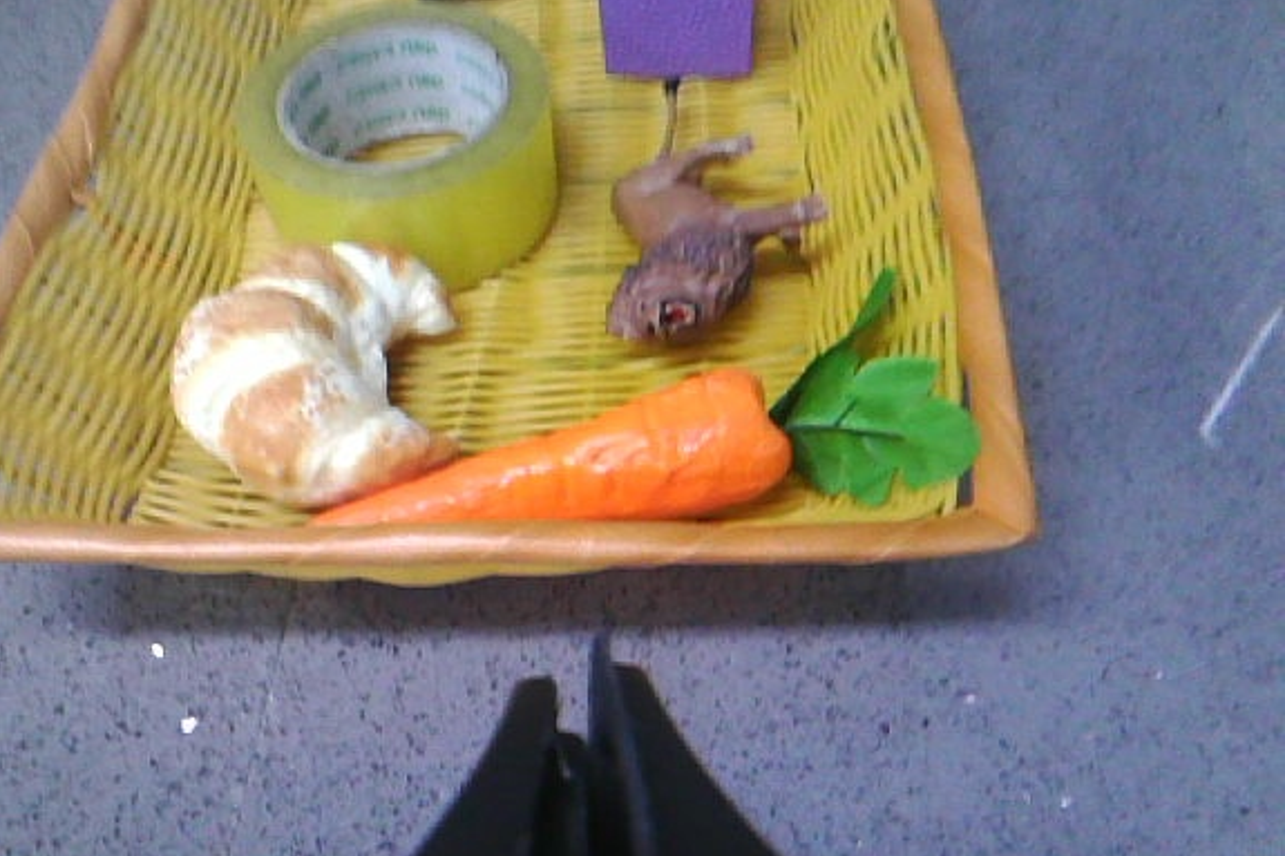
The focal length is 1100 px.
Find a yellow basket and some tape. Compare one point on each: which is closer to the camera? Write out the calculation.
Yellow basket: at (45, 450), depth ~ 31.9 cm
Tape: at (369, 79), depth ~ 42.0 cm
Depths: 31.9 < 42.0
Closer: yellow basket
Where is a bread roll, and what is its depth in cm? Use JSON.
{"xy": [280, 358], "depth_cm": 31.4}
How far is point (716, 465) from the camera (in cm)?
30.3
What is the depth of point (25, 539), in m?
0.265
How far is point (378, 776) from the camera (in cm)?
30.4
